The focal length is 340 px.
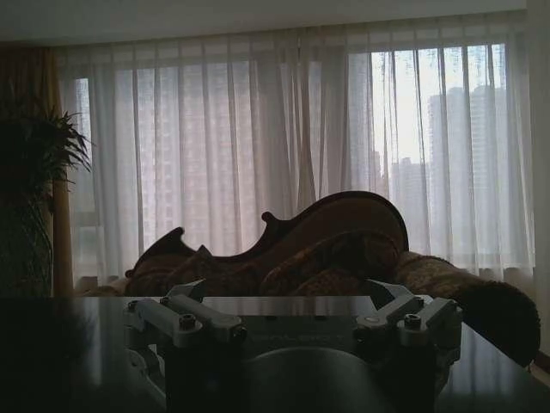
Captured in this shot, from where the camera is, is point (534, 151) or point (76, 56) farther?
point (76, 56)

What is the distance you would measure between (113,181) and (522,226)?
10.354 feet

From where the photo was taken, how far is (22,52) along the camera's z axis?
2.585 m

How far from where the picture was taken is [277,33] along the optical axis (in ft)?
8.411

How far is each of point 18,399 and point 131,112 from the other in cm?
262.4

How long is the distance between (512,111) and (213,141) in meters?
2.238

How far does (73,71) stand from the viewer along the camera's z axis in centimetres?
271.6

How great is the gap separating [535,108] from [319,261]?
1554mm

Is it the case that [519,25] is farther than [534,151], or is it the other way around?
[519,25]

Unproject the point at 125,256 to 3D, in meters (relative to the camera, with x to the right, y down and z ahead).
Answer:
(-1.174, 0.386, 2.697)

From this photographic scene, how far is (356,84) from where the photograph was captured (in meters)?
2.543

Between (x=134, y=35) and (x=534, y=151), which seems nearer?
(x=534, y=151)

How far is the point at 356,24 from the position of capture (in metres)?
2.530

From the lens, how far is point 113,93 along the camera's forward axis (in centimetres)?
268.8

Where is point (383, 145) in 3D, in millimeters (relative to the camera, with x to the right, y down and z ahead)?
(847, -477, 2528)

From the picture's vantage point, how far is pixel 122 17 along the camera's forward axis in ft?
7.070

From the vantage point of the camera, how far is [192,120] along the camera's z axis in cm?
263.3

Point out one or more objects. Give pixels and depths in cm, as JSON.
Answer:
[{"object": "tabletop", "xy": [69, 343], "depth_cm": 55.2}]
